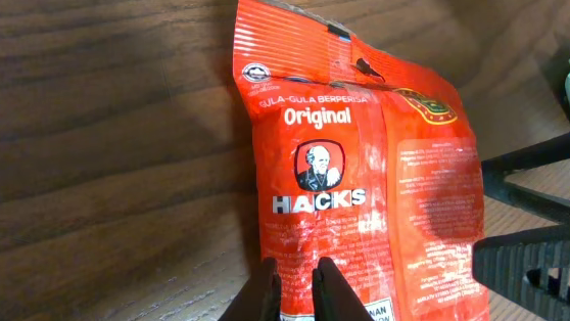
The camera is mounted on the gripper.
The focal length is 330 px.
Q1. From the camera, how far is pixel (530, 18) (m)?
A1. About 0.235 meters.

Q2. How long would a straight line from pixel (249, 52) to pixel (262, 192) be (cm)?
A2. I'd say 4.9 centimeters.

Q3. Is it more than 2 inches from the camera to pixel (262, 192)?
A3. yes

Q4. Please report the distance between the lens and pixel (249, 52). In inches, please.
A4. It's roughly 4.6 inches from the lens.

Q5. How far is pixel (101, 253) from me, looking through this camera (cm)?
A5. The camera is 10.9 centimeters from pixel (101, 253).

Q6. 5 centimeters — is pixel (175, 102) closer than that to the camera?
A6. no

